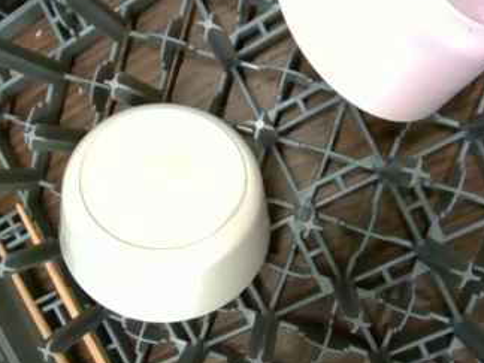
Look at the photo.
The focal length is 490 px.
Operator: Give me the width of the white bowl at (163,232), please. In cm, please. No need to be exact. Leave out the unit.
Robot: 10
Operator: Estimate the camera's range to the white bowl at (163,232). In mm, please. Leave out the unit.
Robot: 222
